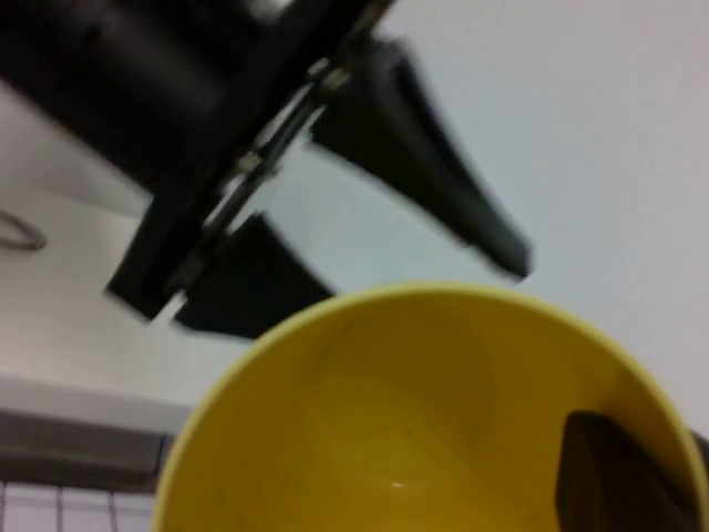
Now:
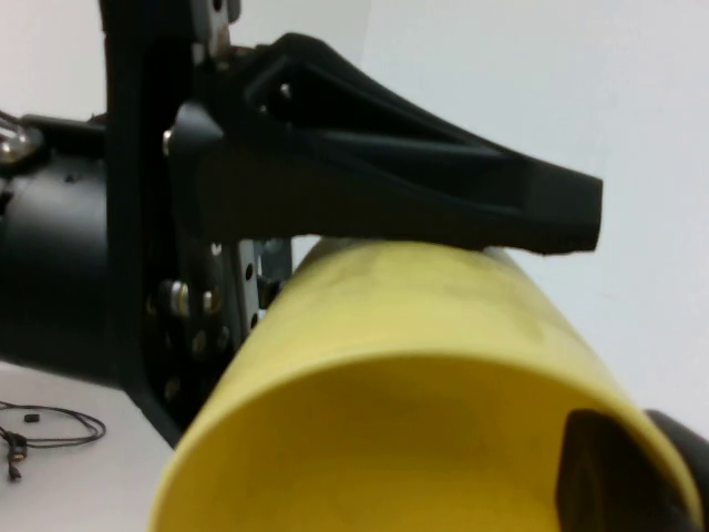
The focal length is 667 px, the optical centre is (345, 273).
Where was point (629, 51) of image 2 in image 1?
out of view
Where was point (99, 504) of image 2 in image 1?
[27, 305]
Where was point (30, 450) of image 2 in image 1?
out of view
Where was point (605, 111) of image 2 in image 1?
[618, 45]
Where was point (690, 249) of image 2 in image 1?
[655, 198]
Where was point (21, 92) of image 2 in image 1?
out of view
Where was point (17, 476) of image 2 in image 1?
out of view
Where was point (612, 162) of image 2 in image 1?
[609, 97]
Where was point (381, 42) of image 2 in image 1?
out of view
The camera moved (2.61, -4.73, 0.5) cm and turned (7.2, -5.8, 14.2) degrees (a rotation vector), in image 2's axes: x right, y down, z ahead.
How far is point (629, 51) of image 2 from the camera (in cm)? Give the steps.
In image 1: out of view, so can't triangulate
Depth ~ 59.4 cm
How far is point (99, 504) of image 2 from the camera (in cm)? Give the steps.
In image 1: (27, 305)
Lens distortion: small
With the camera's turn undone = (27, 305) rotated by (-7.2, 5.8, -14.2) degrees = (127, 454)
Disparity in y = 454 - 504 = -50 px
Pixels from centre = 454 - 273 = 181 px
Depth = (focal length * move down - pixels from centre * move ahead) / disparity = (667 * (-4.73) - 181 * 0.5) / (-50) = (-3154.91 - 90.5) / (-50) = -3245.41 / (-50) = 64.9 cm
